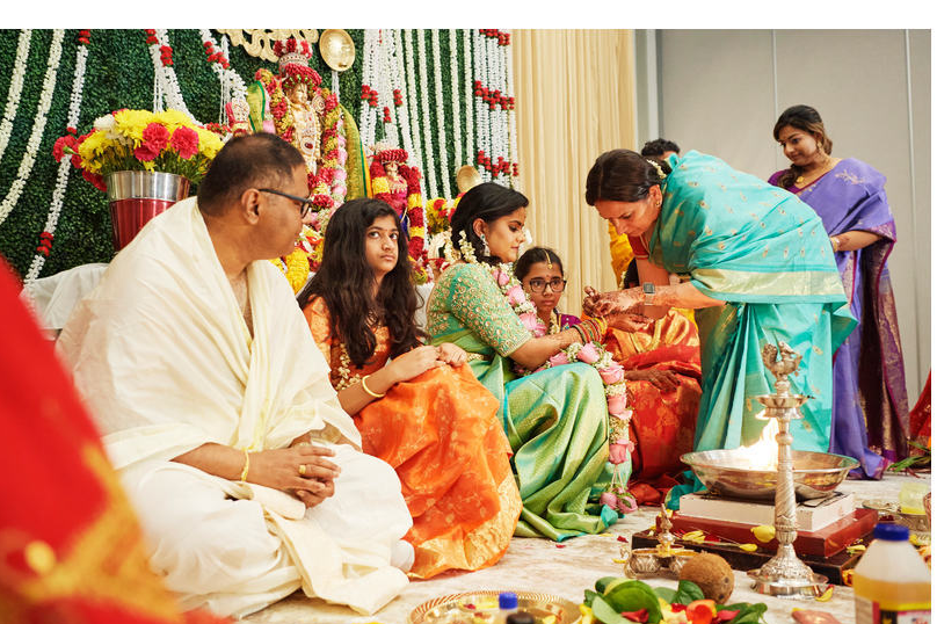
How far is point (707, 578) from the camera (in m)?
2.023
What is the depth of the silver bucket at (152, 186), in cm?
295.9
